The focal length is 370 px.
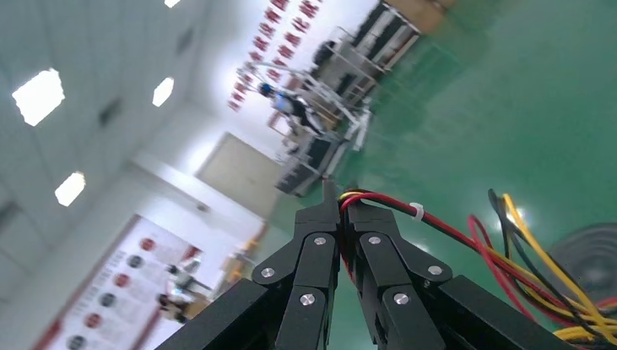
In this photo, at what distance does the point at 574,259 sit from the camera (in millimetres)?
951

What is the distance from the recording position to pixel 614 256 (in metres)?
0.862

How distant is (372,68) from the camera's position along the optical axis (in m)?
5.798

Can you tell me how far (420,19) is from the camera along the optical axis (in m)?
4.933

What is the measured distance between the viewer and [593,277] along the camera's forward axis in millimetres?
879

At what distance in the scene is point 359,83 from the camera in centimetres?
591.5

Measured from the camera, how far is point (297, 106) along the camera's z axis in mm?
4962
